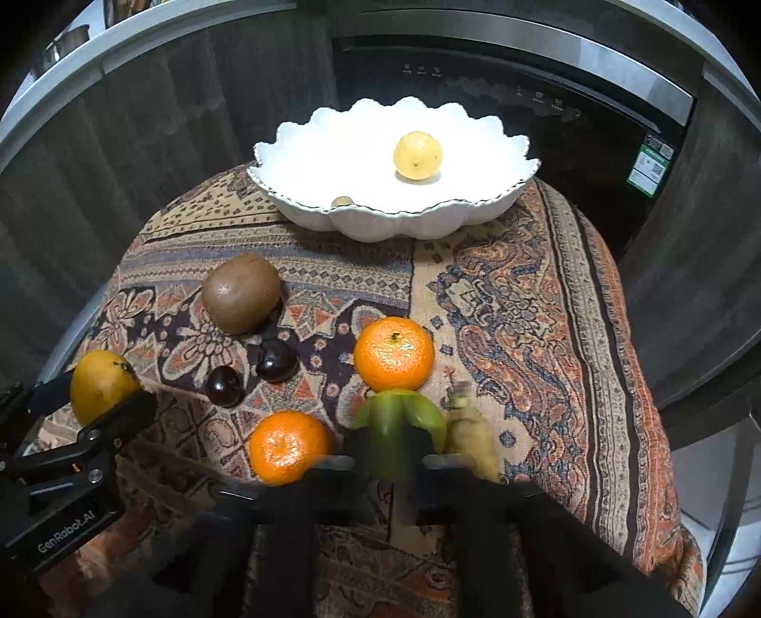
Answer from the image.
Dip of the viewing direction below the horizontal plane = 54°
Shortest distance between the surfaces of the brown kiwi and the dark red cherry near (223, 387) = 2.6 centimetres
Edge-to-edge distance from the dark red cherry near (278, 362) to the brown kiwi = 1.8 centimetres
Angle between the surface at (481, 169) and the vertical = 55°
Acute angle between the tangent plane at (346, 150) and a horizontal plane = 28°
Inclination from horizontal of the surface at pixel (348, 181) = 8°
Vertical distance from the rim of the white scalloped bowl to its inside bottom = 6.1 centimetres
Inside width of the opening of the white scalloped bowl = 27.1 centimetres
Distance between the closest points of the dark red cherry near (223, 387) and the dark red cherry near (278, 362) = 1.5 centimetres
